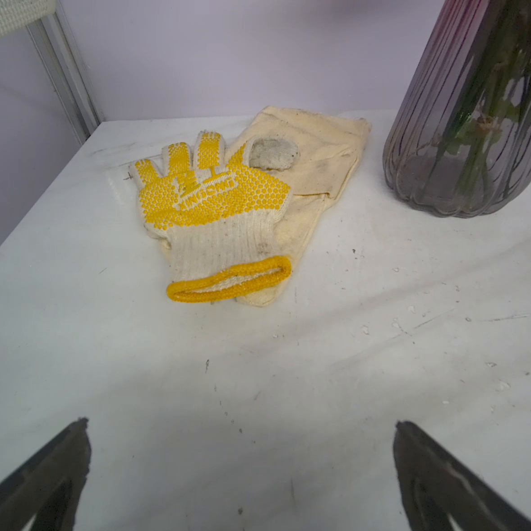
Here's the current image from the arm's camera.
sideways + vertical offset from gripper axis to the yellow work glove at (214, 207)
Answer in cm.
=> 2.3 cm to the left; 2.2 cm up
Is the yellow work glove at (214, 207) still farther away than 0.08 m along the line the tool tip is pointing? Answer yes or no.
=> yes
